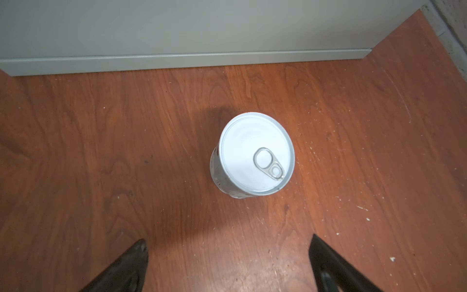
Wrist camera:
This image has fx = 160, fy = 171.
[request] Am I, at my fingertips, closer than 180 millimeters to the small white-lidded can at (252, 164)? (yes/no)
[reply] Yes
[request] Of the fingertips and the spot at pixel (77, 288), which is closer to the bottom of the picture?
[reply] The spot at pixel (77, 288)
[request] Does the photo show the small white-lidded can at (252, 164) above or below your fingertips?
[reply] Above
